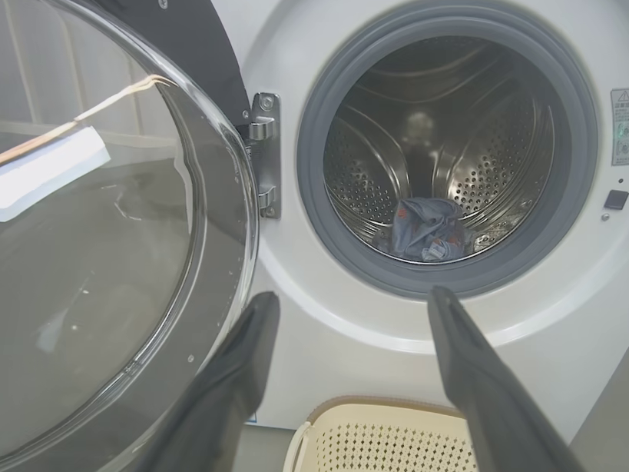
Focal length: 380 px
If I drew a straight line from point [161, 392] to point [461, 139], how long would it be? I need it in millimeters. Say it as you would aloud.
Answer: Six hundred twenty-six millimetres.
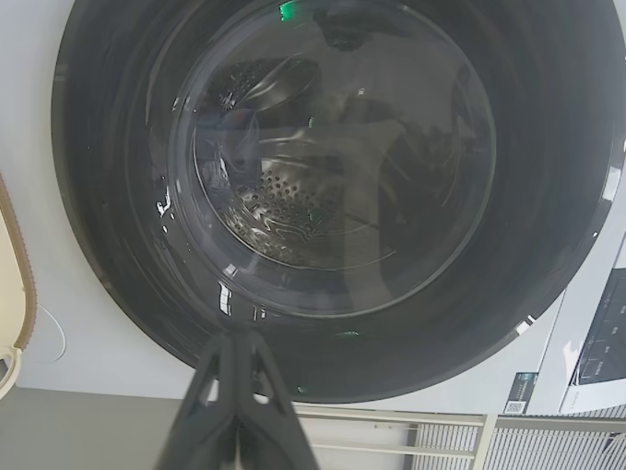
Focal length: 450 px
If I drew a straight line from point [511, 38] to point [171, 207], how long would it be? I need it in millimeters. Say it as you would aloud.
Answer: Three hundred fourteen millimetres.
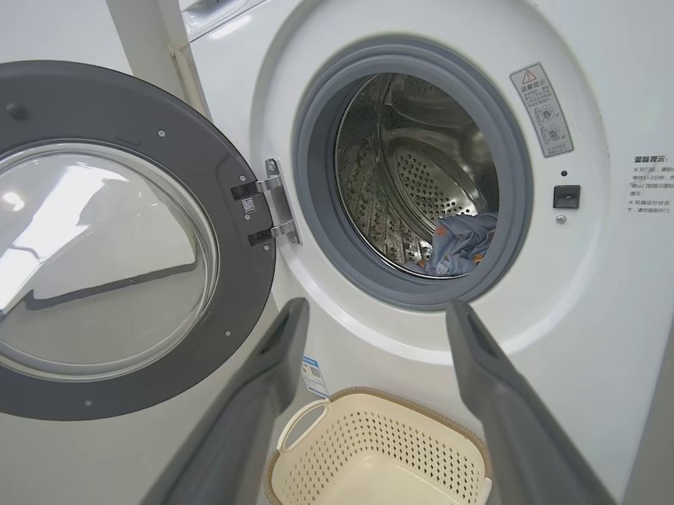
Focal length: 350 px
If I drew a straight line from point [6, 90] to point [520, 238], how long would it be? I need it in millimeters. Say it as you would aloud.
Answer: Five hundred sixty-three millimetres.
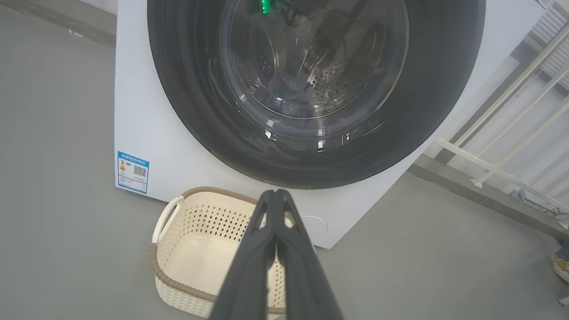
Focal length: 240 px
If I drew a straight line from point [347, 93] to point [55, 14], how long would it be? I need it in millimeters. Say it as you would aloud.
Answer: One thousand two hundred ten millimetres.
